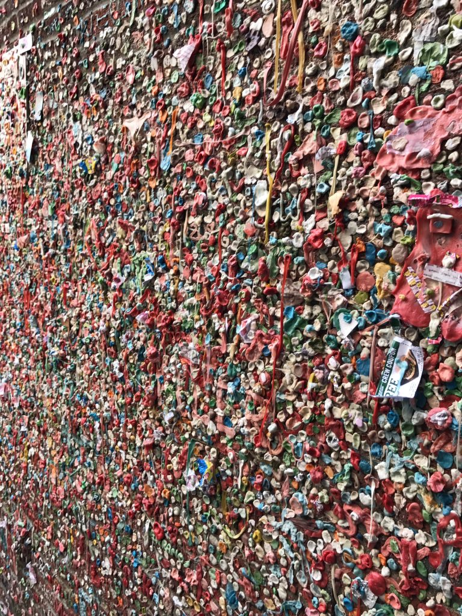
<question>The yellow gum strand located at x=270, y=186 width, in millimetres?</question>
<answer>6 mm.</answer>
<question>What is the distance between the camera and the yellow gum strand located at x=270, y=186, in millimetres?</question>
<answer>976 mm.</answer>
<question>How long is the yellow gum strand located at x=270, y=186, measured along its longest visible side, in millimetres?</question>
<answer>177 mm.</answer>
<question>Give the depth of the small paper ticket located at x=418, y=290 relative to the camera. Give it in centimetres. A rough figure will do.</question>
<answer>83 cm.</answer>
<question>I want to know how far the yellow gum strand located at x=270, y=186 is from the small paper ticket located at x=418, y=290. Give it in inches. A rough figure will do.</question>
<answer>11 in.</answer>
